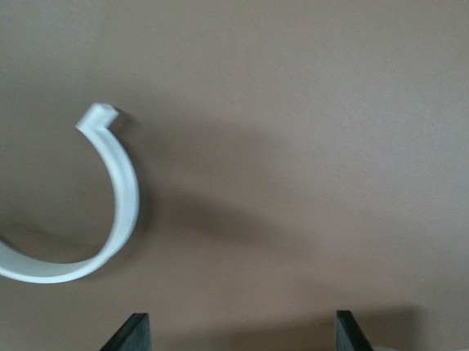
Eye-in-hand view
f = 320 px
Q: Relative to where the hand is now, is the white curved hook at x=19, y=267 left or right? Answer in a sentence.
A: The lateral correction needed for the white curved hook at x=19, y=267 is to the left.
